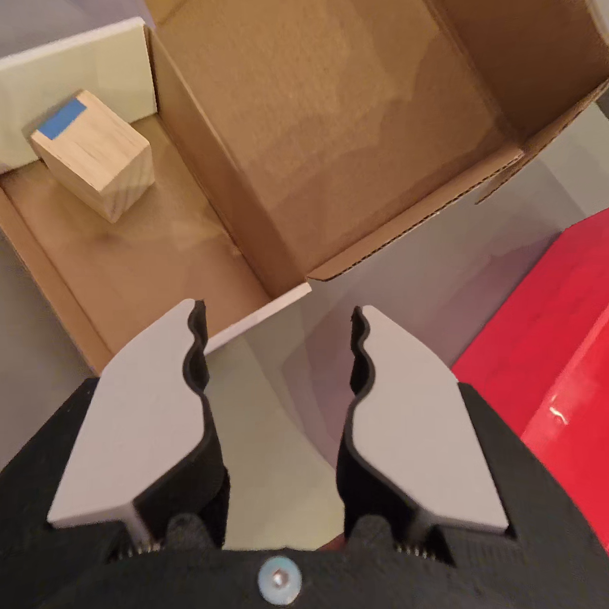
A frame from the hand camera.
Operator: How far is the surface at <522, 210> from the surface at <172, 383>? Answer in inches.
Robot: 12.9 in
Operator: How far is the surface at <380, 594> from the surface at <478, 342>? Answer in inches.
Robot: 9.7 in
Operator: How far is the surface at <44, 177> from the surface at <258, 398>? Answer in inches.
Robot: 7.0 in
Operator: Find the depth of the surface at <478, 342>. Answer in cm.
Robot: 26.5 cm
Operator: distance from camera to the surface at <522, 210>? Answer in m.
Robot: 0.318 m
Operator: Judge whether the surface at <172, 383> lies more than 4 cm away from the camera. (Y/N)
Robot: Y
